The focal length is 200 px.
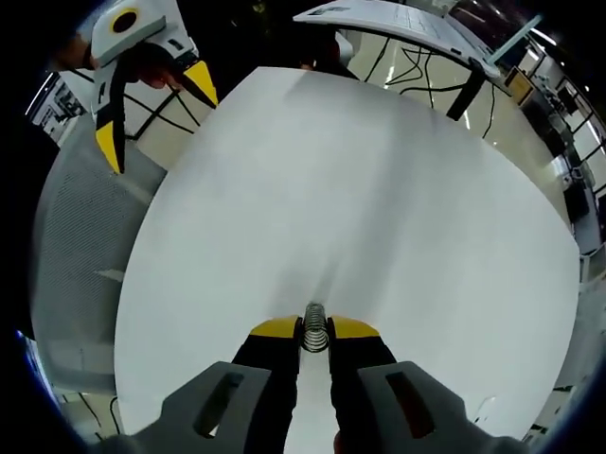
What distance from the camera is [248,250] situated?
0.637 ft

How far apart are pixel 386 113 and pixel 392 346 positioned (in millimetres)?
308

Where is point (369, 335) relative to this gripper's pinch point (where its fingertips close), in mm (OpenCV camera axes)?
(24, -12, -42)

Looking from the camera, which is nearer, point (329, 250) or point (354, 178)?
point (329, 250)

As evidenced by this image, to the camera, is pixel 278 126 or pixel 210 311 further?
pixel 278 126

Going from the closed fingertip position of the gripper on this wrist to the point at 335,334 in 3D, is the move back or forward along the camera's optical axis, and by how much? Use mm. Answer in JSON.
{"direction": "back", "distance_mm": 37}

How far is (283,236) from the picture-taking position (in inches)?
7.79

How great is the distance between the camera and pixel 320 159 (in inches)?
8.79

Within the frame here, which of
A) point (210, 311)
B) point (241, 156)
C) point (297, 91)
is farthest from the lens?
point (297, 91)

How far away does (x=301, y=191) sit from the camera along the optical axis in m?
0.212

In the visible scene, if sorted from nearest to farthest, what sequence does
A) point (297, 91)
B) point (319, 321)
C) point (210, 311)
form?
point (319, 321) → point (210, 311) → point (297, 91)

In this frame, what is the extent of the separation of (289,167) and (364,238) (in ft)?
0.375

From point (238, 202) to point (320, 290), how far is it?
0.127m

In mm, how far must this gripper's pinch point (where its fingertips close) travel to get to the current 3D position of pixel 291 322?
28

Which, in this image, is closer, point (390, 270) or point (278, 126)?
point (390, 270)

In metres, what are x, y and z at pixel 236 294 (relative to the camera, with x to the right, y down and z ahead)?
(-0.074, 0.063, 0.182)

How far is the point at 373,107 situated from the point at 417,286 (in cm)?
25.7

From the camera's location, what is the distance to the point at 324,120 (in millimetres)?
242

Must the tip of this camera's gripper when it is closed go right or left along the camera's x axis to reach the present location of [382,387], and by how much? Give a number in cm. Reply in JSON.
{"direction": "right", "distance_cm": 1.7}

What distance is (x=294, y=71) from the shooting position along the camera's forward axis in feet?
0.932

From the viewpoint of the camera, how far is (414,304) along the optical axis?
0.178 m

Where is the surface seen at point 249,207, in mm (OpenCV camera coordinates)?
(-66, -25, 207)

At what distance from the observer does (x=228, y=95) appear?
268 mm

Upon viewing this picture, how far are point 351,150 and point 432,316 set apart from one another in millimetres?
214

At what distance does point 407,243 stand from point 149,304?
31.3cm

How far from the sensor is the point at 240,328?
172 mm

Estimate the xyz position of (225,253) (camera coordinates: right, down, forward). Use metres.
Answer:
(-0.088, 0.023, 0.193)
